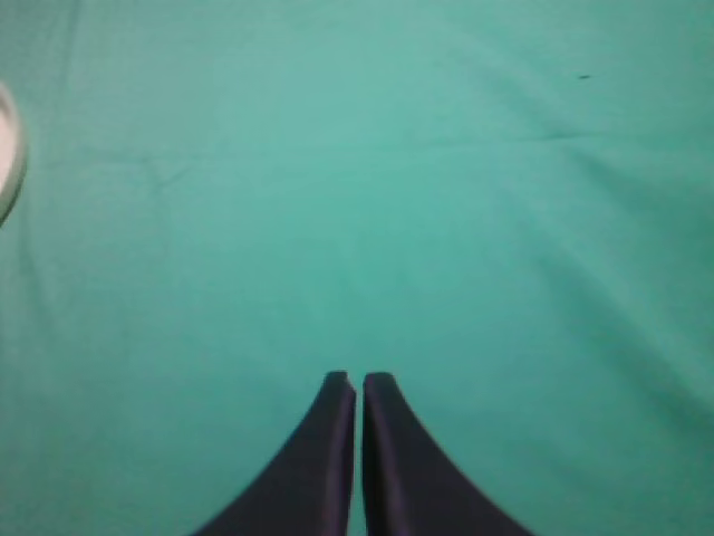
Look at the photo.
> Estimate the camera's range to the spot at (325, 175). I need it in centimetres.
Maybe 37 centimetres.
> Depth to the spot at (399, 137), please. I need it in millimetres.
367 millimetres.
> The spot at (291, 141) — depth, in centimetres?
I'd estimate 38 centimetres.
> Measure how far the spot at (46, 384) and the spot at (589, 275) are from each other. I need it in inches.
It comes to 13 inches.
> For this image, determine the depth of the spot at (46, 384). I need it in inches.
Around 13 inches.
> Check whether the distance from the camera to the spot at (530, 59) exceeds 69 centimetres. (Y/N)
N
